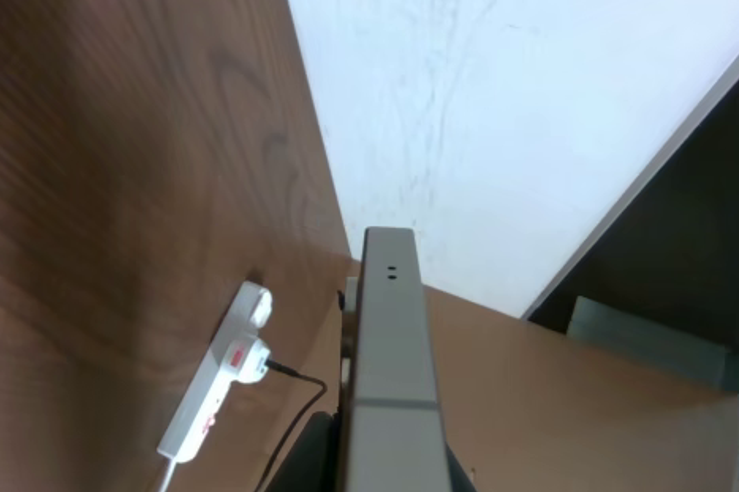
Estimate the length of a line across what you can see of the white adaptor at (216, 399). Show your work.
Physical size ≈ 20.4 cm
Endpoints: (185, 461), (270, 295)
Apparent size = √((270 − 185)² + (461 − 295)²) = 186 px
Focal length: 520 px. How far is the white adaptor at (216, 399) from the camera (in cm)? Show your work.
Depth = focal length × physical size / apparent size = 520 × 20.4 / 186 = 57.0 cm
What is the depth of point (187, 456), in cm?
56.3
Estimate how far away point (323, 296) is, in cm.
98.7
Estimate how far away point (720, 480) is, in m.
0.838
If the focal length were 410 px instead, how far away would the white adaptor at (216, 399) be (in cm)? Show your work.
Depth = focal length × physical size / apparent size = 410 × 20.4 / 186 = 45.0 cm
